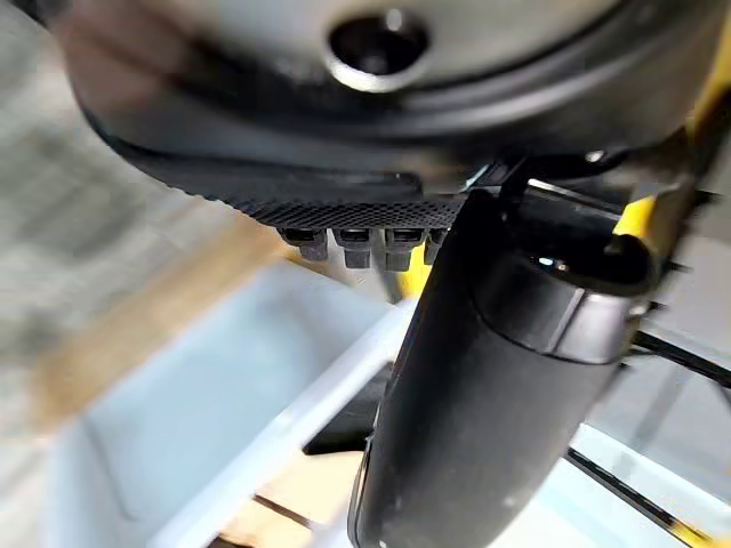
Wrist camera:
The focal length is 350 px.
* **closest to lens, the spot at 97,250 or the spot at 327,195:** spot at 327,195
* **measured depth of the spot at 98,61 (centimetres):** 4.3
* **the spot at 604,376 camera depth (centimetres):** 6.4
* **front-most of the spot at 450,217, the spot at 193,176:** spot at 193,176
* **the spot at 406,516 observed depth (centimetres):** 8.5
